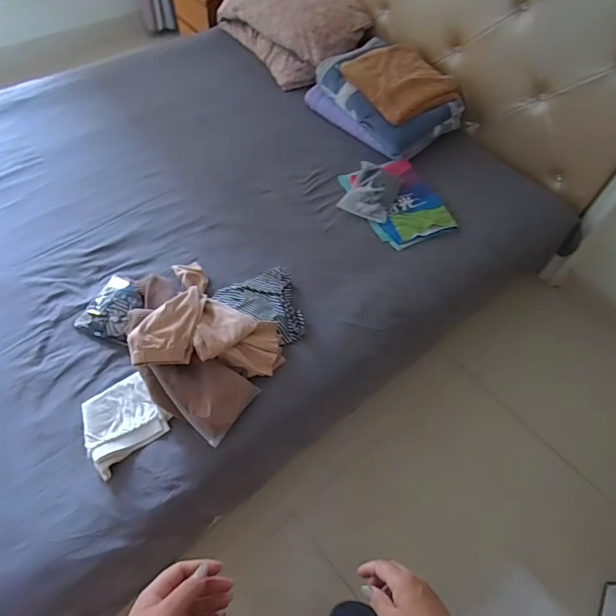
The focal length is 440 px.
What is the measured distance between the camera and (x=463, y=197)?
1889mm

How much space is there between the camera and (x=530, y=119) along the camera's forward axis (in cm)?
157.4

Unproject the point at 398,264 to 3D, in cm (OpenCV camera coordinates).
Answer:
(27.6, -13.4, 134.7)

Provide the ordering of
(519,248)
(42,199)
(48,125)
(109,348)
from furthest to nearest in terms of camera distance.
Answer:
(519,248) → (48,125) → (42,199) → (109,348)

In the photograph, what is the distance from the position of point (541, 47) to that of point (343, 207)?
816mm

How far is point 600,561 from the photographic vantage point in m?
1.27

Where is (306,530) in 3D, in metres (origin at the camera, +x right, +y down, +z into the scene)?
(-0.005, 0.675, 1.349)

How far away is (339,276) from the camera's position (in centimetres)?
133.7

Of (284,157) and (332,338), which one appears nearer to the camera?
(332,338)

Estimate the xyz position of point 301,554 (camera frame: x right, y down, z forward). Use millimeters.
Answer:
(-18, 735, 1326)

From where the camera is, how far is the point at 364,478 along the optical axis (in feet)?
5.95

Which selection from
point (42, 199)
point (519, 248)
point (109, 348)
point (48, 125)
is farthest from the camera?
point (519, 248)

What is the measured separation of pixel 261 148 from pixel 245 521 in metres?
1.26

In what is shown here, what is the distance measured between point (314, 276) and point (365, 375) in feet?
1.09

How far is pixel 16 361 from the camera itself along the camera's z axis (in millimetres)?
1128

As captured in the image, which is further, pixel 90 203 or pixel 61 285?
pixel 90 203

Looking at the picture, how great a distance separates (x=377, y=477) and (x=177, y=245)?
118.9 centimetres

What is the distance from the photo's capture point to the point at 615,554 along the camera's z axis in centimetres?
126.3

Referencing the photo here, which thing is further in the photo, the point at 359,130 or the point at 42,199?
the point at 359,130

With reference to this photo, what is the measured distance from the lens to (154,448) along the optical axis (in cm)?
102.1

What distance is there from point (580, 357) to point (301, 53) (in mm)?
1523

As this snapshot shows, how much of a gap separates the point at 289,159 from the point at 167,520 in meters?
1.20

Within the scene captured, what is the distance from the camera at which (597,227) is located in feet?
5.21
